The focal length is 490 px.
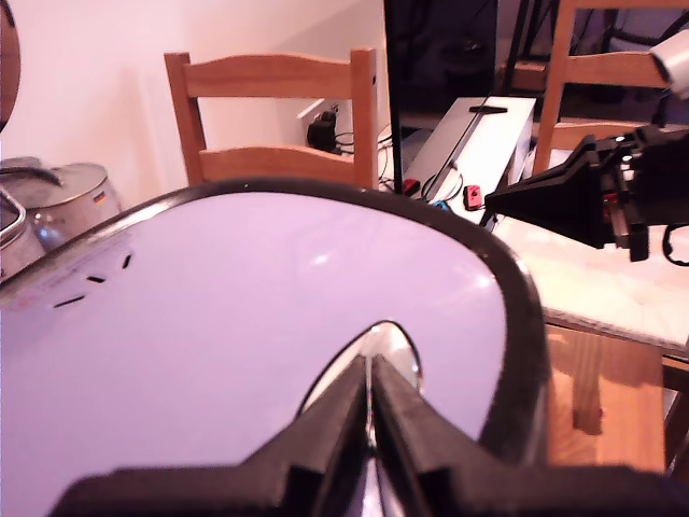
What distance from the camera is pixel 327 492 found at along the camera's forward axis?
0.076 meters

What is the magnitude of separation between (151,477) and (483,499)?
1.48 inches

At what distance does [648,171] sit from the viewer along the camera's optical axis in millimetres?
299

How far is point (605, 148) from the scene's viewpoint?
31.0 centimetres

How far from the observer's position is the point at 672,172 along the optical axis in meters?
0.296

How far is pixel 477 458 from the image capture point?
0.261ft

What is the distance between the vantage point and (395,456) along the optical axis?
9.1cm

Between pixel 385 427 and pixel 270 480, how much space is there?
0.048m

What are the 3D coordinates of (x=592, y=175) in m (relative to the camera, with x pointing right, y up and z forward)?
(0.152, 0.051, 0.305)

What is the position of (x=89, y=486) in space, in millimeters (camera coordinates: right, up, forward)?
(-30, -27, 56)

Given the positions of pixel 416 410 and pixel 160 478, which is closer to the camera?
pixel 160 478

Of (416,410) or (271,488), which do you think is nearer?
(271,488)

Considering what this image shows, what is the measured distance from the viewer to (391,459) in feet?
0.319

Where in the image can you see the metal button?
[390, 347]

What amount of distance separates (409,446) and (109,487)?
4.7 centimetres

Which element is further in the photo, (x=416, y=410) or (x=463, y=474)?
(x=416, y=410)

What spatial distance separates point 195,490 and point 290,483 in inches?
0.42

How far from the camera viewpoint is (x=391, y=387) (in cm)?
10.9
